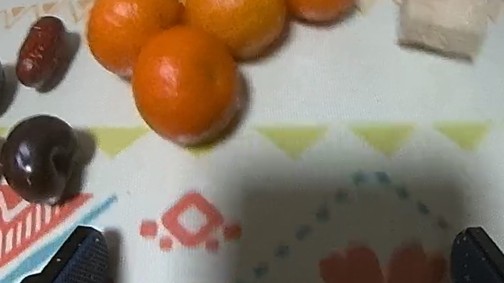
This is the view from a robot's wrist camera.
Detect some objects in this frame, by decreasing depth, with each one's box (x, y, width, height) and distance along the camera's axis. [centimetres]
1. dried red date: [15, 16, 52, 74], 13.6 cm
2. dark purple grape: [1, 115, 78, 89], 10.6 cm

